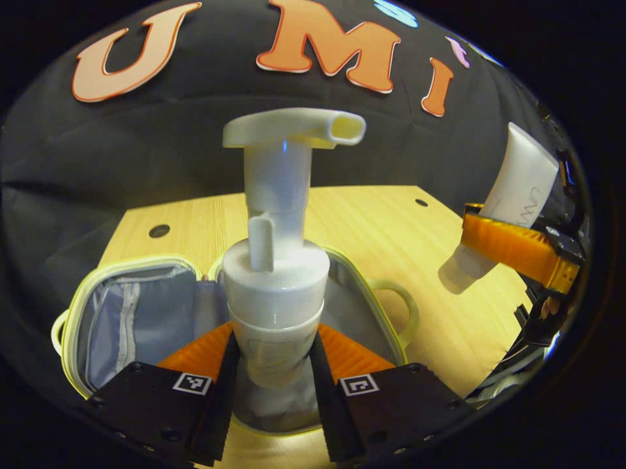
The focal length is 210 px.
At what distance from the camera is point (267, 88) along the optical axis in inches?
13.80

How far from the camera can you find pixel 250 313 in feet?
0.26

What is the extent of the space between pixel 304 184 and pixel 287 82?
47.1cm

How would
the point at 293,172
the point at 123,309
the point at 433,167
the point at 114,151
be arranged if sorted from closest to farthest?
the point at 293,172, the point at 123,309, the point at 114,151, the point at 433,167

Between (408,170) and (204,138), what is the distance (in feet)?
2.35

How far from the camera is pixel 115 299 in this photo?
213mm

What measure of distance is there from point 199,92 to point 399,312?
2.064 ft

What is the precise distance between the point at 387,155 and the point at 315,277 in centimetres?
73.2

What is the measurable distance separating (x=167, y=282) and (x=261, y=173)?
32.0 centimetres

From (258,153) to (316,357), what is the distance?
4.53 inches

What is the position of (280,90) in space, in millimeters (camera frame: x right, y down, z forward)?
(-56, -375, 368)

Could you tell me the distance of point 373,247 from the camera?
490mm

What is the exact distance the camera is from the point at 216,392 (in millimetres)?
53

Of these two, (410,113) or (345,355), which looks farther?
(410,113)

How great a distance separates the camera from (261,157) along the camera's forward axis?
64mm

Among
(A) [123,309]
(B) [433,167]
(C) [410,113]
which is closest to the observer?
(A) [123,309]

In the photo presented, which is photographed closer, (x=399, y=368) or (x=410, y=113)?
(x=399, y=368)

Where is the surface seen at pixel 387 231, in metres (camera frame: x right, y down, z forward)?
(0.207, -0.010, 0.555)

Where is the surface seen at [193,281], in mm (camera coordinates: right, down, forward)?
(-181, 84, 275)

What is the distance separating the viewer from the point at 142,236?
395mm

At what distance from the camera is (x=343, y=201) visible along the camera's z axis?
65.4cm

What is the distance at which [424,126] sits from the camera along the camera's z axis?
0.57m

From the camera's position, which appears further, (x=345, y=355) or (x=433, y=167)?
(x=433, y=167)
